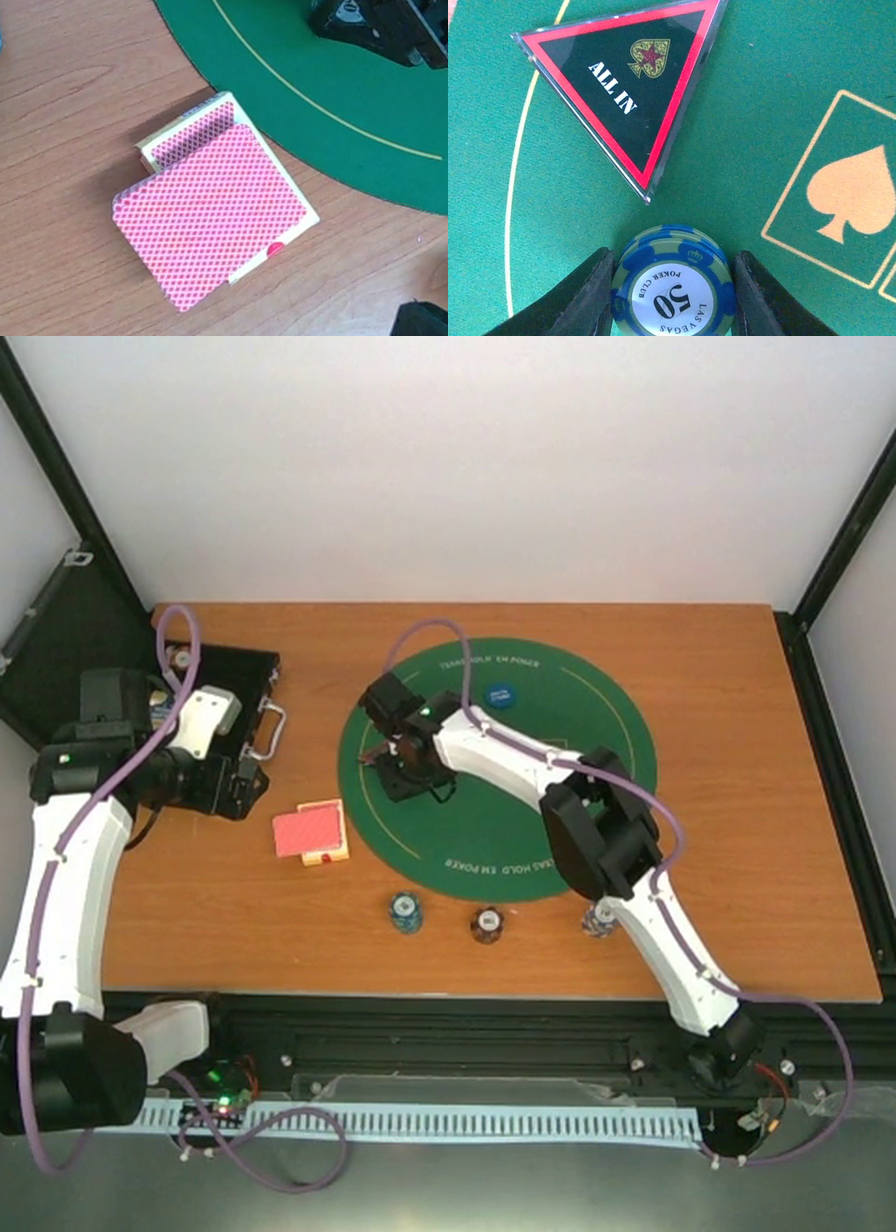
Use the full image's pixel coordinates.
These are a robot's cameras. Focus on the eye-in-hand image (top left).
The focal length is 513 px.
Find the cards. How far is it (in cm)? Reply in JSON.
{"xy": [217, 200], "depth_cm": 27.7}
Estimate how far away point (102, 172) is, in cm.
30.8
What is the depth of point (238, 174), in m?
0.28
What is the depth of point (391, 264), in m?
0.31
